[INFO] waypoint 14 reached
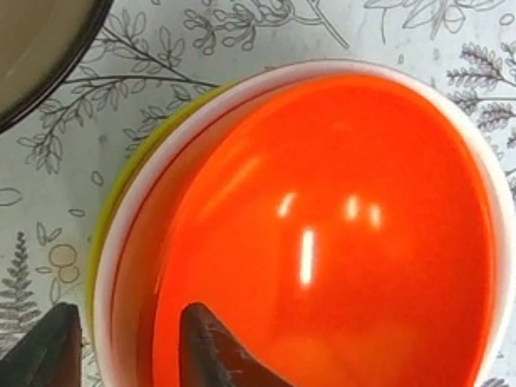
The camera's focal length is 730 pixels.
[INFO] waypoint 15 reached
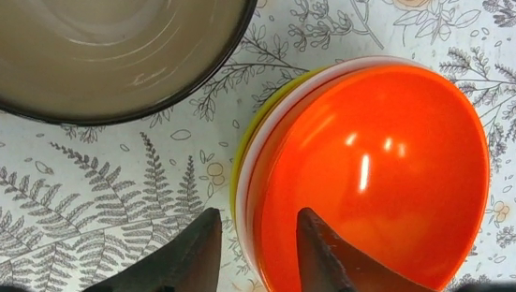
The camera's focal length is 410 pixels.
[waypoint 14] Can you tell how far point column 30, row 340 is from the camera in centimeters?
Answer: 11.4
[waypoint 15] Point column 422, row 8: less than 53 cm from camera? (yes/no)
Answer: yes
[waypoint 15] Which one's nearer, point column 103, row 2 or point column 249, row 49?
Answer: point column 103, row 2
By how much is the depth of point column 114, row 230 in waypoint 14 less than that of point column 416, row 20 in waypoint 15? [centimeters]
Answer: 8.4
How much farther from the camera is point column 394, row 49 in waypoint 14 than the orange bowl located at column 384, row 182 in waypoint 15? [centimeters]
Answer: 7.2
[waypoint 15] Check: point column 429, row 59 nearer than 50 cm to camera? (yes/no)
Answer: yes
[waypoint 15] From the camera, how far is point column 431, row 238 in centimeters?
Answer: 19.3
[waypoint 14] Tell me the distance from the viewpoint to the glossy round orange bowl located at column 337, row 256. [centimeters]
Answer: 20.1
